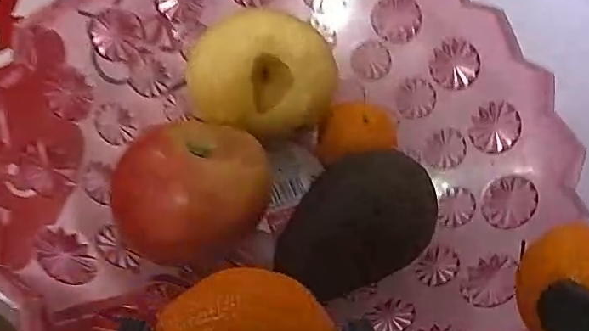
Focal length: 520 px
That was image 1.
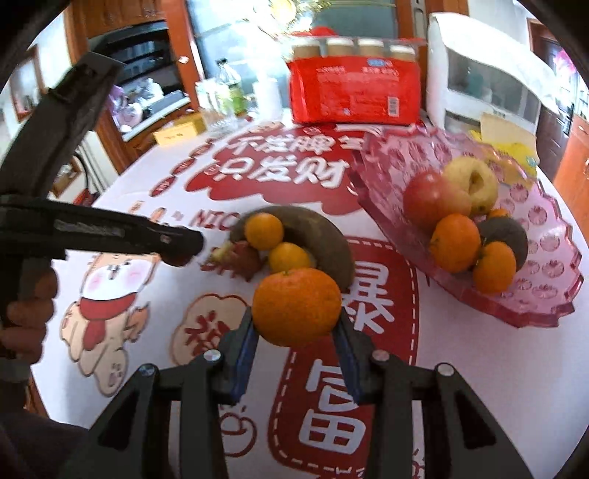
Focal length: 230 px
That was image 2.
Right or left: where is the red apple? right
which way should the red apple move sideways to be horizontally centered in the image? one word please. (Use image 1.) right
